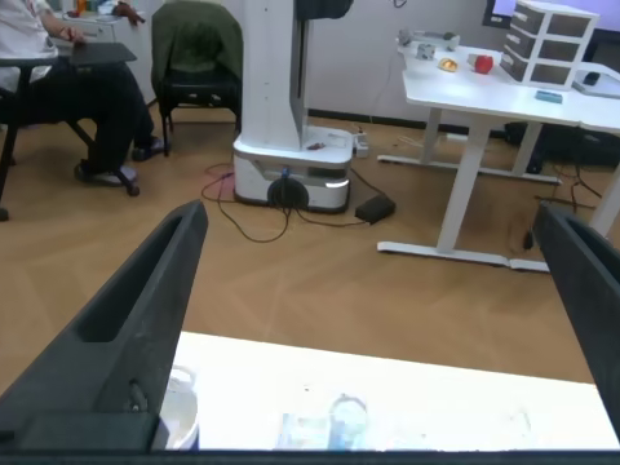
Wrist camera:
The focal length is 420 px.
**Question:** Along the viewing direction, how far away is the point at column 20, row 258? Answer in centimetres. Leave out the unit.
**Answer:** 169.8

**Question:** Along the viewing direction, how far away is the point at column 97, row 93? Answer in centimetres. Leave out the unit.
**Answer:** 185.1

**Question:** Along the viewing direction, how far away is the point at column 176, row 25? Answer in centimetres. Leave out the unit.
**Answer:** 238.9

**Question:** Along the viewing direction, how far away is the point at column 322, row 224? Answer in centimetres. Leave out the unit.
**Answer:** 201.2

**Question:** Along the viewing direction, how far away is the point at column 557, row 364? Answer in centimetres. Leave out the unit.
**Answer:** 138.4

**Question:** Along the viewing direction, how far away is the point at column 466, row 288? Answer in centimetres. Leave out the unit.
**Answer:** 168.8

